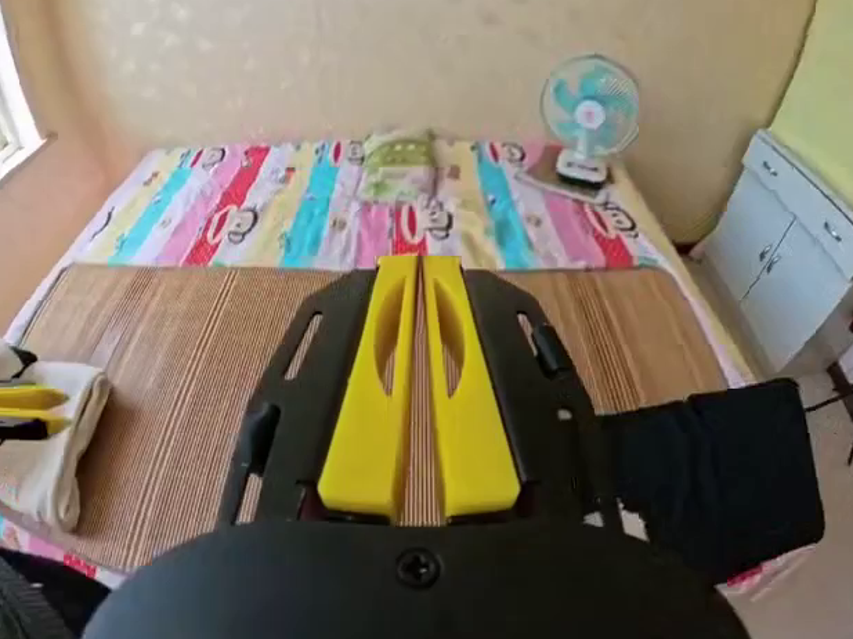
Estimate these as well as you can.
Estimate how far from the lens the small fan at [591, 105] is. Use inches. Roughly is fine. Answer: It's 47 inches away.
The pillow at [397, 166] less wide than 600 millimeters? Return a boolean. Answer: true
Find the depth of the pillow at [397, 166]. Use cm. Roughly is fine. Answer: Its depth is about 139 centimeters.
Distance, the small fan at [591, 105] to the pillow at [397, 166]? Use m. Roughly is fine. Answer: Roughly 0.72 meters in a straight line.
